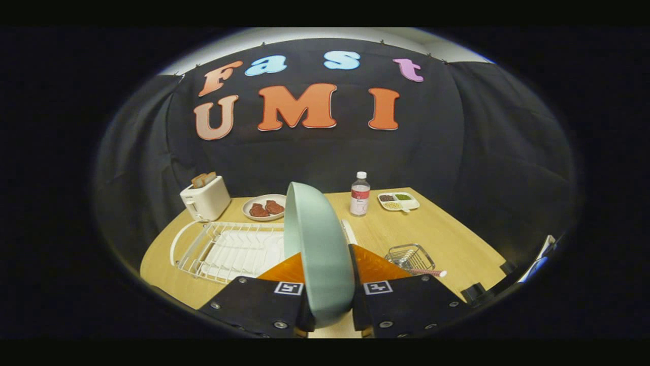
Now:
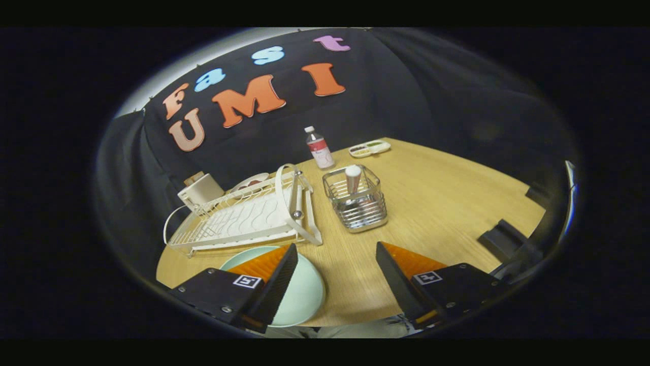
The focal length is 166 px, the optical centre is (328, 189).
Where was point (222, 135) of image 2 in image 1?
[250, 137]
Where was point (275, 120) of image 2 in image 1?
[314, 139]
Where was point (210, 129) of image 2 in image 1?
[240, 125]
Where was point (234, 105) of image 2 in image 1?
[281, 107]
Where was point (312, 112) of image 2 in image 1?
[355, 142]
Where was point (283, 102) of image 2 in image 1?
[333, 123]
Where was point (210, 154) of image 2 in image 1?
[227, 151]
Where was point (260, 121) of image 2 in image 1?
[299, 135]
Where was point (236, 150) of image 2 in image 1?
[260, 159]
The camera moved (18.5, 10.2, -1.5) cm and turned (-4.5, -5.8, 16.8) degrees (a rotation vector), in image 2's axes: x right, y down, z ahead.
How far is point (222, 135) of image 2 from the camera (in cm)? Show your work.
Same point in image 1: (250, 137)
Lens distortion: too large to triangulate
Depth ≈ 66.2 cm
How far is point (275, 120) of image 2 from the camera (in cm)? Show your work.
Same point in image 1: (314, 139)
Lens distortion: too large to triangulate
Depth ≈ 66.9 cm
